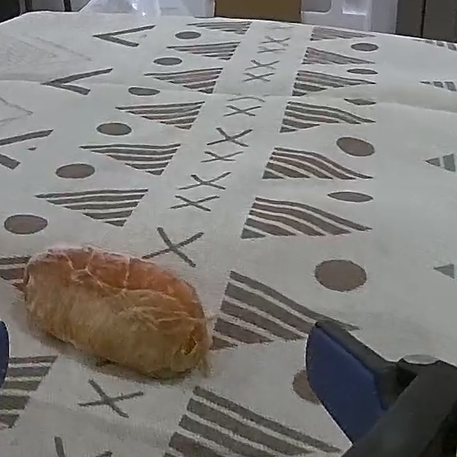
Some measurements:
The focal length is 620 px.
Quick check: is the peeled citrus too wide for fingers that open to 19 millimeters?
Yes
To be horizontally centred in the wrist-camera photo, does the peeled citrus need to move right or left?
Right
